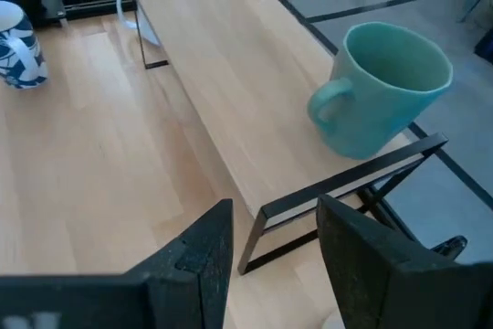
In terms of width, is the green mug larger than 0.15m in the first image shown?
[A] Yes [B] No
[B]
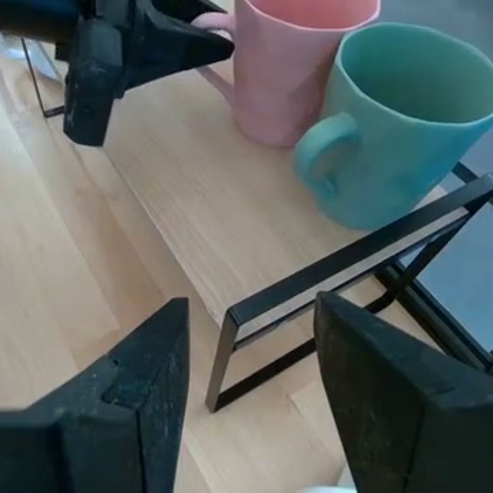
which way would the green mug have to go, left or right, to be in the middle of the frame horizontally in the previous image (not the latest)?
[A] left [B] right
[A]
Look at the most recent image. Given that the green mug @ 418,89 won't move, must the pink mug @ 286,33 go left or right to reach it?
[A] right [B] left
[A]
